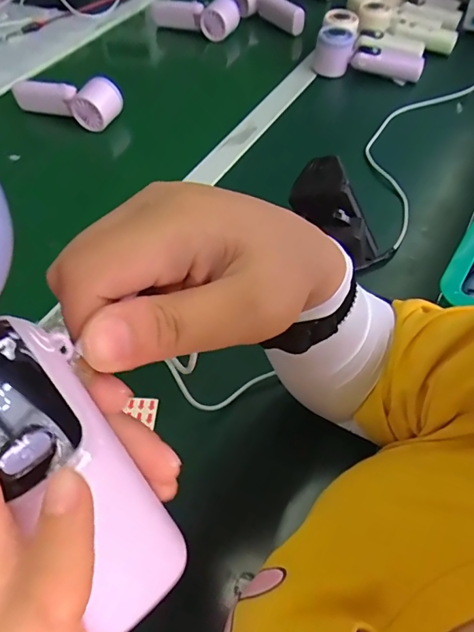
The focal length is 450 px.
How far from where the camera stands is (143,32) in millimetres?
1047

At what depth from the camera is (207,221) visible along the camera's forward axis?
14.1 centimetres

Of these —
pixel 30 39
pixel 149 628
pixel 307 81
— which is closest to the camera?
pixel 149 628

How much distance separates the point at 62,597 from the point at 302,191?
20.4 centimetres

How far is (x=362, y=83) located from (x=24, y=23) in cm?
67.8

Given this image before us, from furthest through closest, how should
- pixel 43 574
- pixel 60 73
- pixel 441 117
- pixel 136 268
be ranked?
pixel 60 73 → pixel 441 117 → pixel 136 268 → pixel 43 574

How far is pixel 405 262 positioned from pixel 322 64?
0.433 meters

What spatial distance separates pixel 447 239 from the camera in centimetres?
49.6

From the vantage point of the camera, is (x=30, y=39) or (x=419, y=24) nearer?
(x=419, y=24)

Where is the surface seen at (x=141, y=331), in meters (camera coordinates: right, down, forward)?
(-0.029, 0.005, 0.135)

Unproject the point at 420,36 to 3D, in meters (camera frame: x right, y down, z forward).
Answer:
(0.317, -0.483, 0.774)

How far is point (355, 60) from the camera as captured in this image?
0.703 m

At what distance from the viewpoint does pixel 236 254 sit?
5.72 inches

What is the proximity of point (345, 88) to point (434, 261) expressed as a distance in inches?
16.76

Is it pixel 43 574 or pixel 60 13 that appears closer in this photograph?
pixel 43 574

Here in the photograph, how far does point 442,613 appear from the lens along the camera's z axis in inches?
7.34

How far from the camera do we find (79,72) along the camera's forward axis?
1.179 meters

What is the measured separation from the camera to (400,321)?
31.6 cm

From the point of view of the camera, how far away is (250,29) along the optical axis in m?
0.933

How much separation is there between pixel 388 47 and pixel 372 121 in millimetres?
140

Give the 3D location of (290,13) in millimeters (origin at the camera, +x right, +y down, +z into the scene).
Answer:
(100, -570, 846)

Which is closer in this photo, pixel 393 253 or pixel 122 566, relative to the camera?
pixel 122 566

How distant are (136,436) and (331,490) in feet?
0.564
